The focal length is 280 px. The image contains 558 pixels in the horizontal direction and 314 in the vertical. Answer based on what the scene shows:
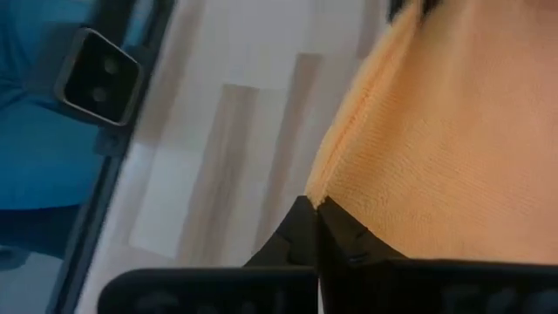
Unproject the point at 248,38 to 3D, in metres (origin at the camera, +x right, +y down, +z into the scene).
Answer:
(-0.021, -0.078, 0.183)

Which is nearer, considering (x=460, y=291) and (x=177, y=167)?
(x=460, y=291)

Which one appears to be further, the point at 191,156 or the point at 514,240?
the point at 191,156

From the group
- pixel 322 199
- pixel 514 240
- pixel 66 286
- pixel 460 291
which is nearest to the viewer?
pixel 460 291

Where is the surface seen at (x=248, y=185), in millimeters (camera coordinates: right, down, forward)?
(-18, 16, 163)

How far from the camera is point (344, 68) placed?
164mm

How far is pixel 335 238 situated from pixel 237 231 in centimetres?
9.8

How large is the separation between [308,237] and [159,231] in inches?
5.14

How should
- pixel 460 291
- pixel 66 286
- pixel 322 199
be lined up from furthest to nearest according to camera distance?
pixel 66 286 → pixel 322 199 → pixel 460 291

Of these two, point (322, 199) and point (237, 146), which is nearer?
point (322, 199)

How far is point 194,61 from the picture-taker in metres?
0.190

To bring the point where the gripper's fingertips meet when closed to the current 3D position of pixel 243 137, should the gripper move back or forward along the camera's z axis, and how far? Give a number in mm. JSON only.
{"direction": "forward", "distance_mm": 61}

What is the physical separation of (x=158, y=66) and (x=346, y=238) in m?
0.182

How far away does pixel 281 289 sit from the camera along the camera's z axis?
3.4 centimetres

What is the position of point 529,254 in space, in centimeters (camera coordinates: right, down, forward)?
(12.0, 4.6, 13.5)

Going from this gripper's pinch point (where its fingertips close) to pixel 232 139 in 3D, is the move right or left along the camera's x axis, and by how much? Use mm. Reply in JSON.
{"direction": "left", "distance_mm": 40}

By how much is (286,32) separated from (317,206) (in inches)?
4.98

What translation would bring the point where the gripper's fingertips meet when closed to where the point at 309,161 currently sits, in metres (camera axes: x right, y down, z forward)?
(0.005, -0.016, 0.048)

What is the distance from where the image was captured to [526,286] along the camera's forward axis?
35 millimetres

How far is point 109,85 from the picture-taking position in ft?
0.502

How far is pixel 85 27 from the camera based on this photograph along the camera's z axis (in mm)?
138

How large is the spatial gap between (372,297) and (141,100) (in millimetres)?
172

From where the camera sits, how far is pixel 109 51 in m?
0.149

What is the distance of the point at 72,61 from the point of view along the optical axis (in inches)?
5.29

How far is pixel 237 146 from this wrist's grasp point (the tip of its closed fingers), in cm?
7.5

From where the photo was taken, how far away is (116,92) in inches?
6.20
